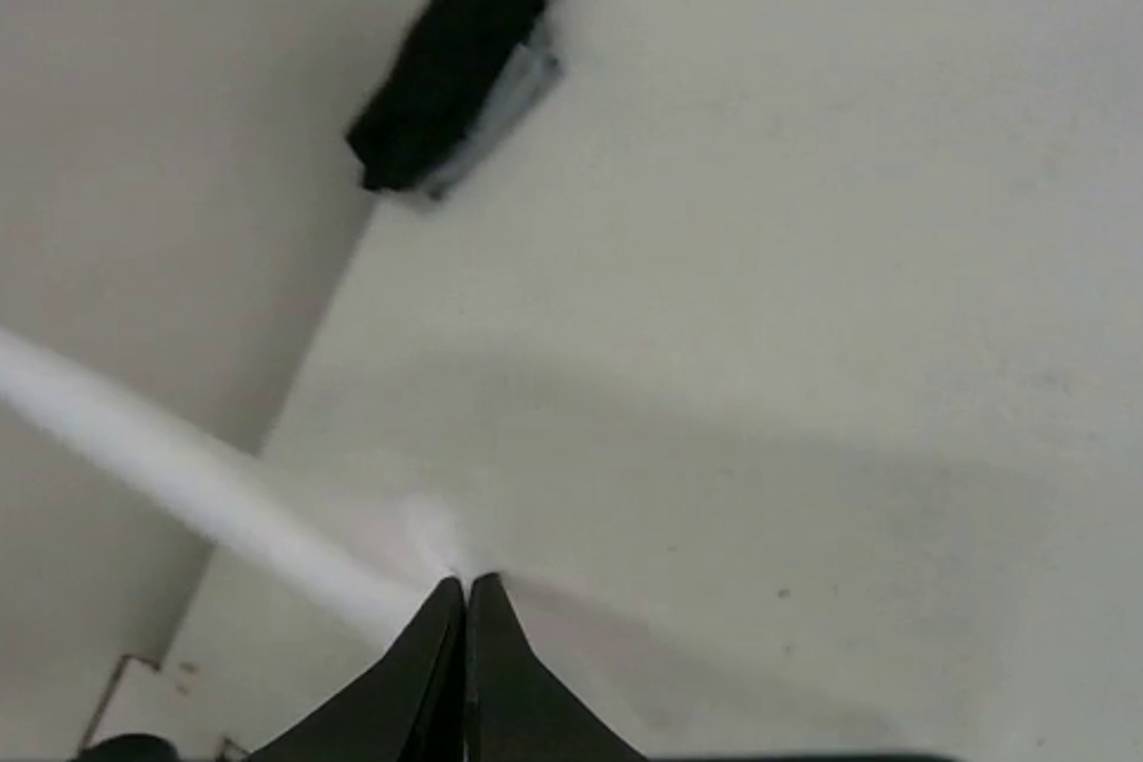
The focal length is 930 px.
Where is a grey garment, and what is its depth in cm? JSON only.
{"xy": [531, 69], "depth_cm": 75.2}
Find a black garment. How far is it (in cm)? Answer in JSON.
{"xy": [474, 27], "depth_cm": 77.9}
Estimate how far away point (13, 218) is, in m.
0.730
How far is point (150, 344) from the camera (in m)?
0.820
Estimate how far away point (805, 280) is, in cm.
50.4
